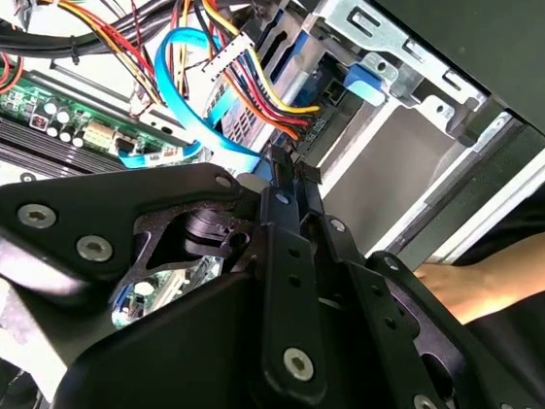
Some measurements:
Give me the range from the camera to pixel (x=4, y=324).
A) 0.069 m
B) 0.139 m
A
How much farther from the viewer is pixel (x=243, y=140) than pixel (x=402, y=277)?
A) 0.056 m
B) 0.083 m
B
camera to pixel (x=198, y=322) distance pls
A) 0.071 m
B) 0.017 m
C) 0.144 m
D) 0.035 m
A
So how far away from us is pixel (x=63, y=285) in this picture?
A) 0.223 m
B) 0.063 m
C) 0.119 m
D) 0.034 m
B
